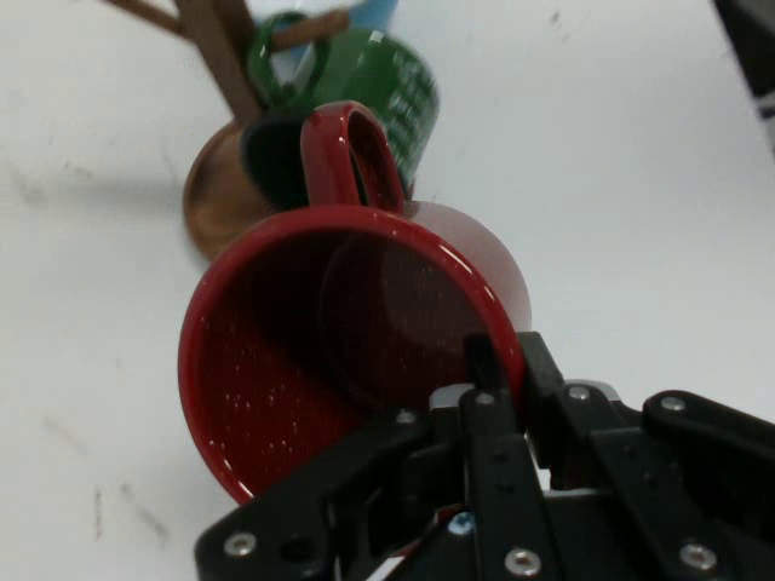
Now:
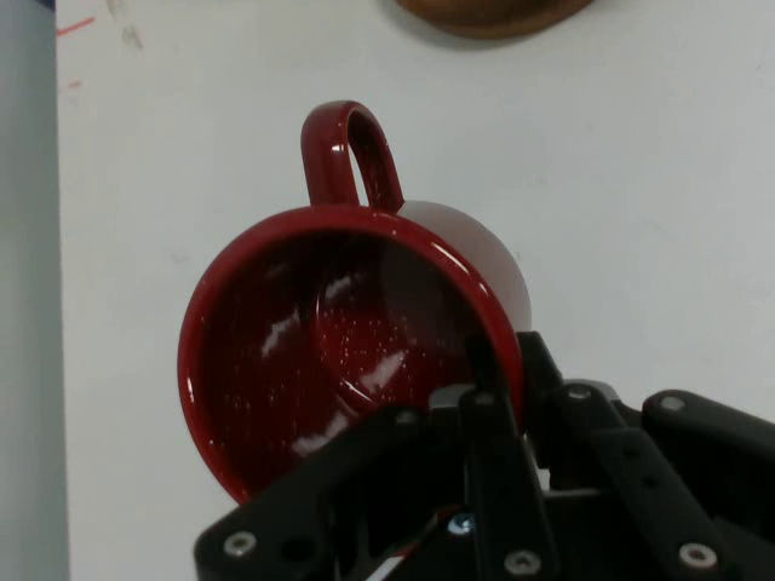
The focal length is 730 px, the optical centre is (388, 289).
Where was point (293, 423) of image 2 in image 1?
moved
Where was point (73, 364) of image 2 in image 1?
out of view
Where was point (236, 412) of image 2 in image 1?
moved
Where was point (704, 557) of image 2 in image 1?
on the gripper
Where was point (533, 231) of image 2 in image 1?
hidden
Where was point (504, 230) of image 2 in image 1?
hidden
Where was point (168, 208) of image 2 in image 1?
out of view
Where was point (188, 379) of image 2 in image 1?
moved
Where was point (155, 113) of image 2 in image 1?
out of view
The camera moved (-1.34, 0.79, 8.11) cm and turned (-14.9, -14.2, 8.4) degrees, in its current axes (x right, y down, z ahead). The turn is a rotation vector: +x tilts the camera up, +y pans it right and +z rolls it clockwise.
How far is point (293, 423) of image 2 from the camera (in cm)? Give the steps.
In image 1: it moved, so can't triangulate
Depth by eye ~ 22.9 cm
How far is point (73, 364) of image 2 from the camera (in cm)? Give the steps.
In image 1: out of view, so can't triangulate
Depth by eye ~ 42.6 cm
